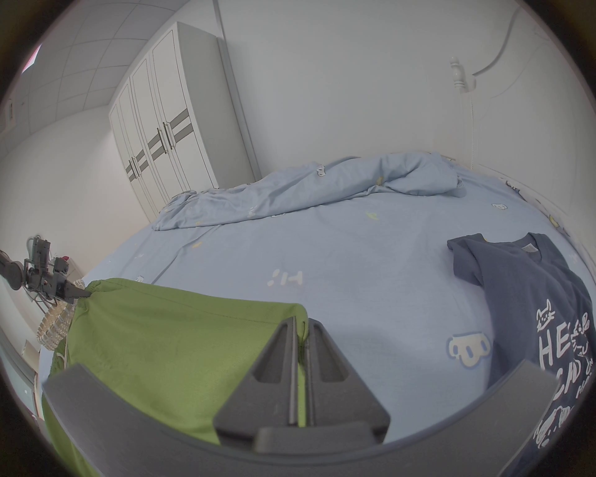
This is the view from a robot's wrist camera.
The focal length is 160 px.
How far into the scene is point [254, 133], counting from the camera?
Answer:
roughly 126.1 cm
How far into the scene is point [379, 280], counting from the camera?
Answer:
roughly 17.9 cm
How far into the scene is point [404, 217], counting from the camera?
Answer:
roughly 28.4 cm
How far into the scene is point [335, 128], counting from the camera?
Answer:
roughly 108.7 cm
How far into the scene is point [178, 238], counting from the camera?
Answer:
roughly 47.3 cm
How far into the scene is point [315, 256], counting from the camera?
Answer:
roughly 24.8 cm
